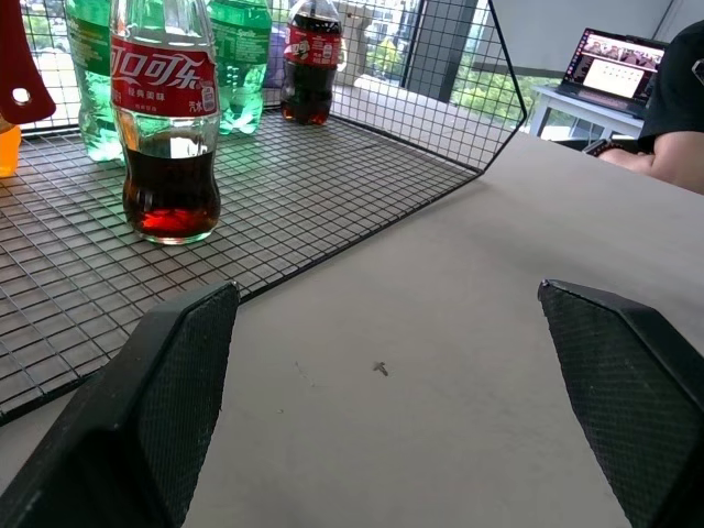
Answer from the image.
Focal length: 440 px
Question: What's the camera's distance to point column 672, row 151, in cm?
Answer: 85.5 cm

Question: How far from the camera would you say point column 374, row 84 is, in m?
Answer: 0.751 m

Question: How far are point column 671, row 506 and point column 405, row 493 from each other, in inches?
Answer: 4.2 in

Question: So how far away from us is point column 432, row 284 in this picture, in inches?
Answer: 10.6 in

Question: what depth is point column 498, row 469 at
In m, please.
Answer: 0.167 m

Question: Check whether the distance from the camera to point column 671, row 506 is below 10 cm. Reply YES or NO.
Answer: YES

